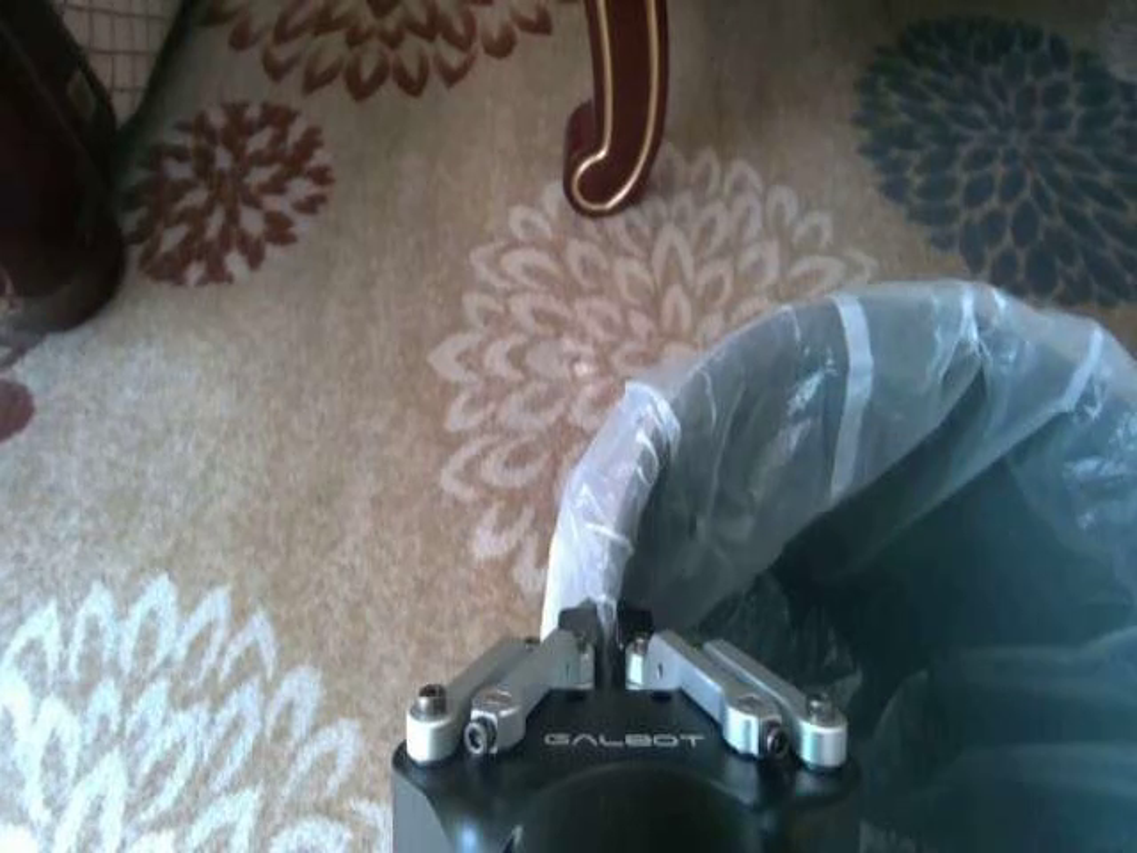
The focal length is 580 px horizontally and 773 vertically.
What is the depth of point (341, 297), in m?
0.60
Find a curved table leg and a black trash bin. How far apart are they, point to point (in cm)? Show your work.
Curved table leg: at (613, 107), depth: about 57.5 cm
Black trash bin: at (834, 462), depth: about 24.8 cm
Difference across the image: about 26.2 cm
Depth difference = 57.5 - 24.8 = 32.7 cm
Total distance = sqrt(difference across the image^2 + depth difference^2) = sqrt(26.2^2 + 32.7^2) = 41.9 cm
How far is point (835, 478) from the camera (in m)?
0.25
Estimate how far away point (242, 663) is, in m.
0.46
